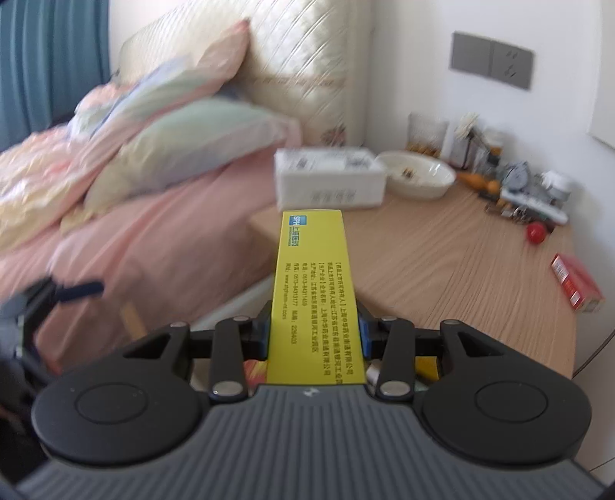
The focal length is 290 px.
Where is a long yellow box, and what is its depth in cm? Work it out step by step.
Pixel: (314, 292)
Edges: (273, 297), (355, 297)
Size in pixels = 355 - 273 = 82 px
True size: about 3.5 cm
Depth = focal length * true size / size in pixels = 290 * 3.5 / 82 = 12.4 cm
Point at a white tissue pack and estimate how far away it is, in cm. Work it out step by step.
Pixel: (330, 179)
Edges: (275, 179), (386, 177)
Size in pixels = sqrt((386 - 275)^2 + (179 - 177)^2) = 111 px
True size: about 13.6 cm
Depth = focal length * true size / size in pixels = 290 * 13.6 / 111 = 35.5 cm
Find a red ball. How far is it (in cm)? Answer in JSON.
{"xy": [536, 232], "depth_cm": 30.1}
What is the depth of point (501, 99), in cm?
41.7
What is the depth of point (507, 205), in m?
0.369
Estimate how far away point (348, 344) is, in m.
0.101
